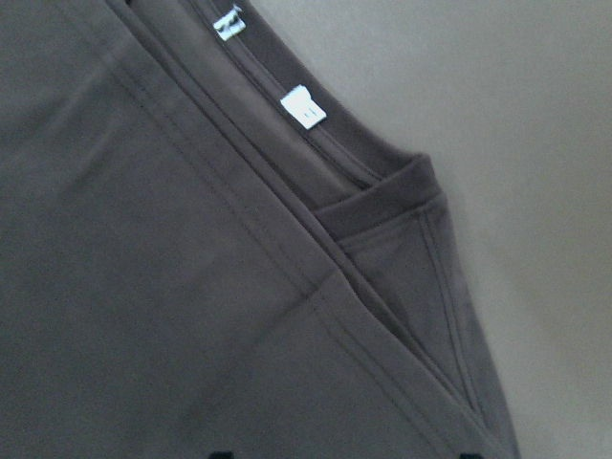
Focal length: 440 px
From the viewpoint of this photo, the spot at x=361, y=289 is 198 millimeters away.
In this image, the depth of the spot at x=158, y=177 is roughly 210 millimeters.
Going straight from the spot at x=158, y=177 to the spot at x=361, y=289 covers 109 millimeters.
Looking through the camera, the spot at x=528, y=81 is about 196 millimeters away.
